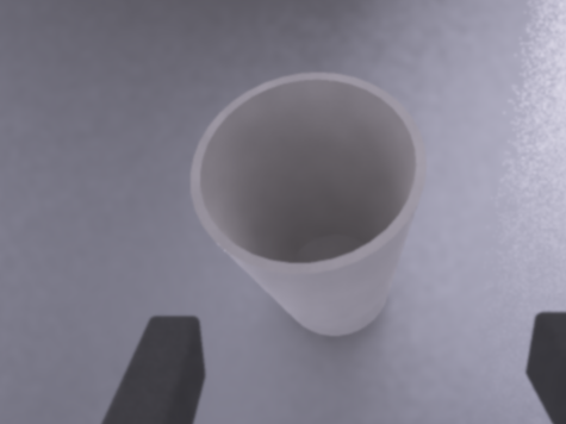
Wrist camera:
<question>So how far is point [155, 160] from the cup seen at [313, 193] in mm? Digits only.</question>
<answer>112</answer>
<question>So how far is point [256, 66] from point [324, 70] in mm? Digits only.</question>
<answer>42</answer>
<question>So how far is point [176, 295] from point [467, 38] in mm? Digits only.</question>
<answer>216</answer>
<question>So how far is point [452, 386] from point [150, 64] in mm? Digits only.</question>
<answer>251</answer>
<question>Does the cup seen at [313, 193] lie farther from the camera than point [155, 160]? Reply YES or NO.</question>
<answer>NO</answer>
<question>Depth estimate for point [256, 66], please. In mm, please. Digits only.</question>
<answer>319</answer>
